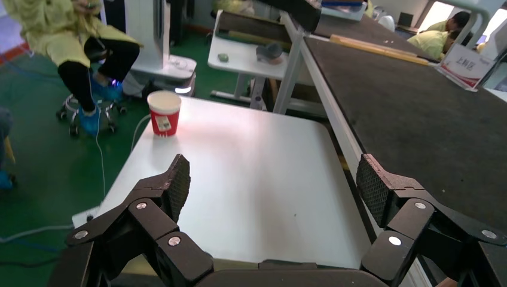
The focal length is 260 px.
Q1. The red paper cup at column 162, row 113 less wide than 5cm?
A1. no

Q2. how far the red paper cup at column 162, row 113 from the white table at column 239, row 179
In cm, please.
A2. approximately 25.2cm

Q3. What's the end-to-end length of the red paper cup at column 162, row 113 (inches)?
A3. approximately 4.7in

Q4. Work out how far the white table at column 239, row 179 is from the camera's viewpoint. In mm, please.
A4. approximately 653mm

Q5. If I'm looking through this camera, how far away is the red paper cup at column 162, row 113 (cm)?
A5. approximately 65.1cm

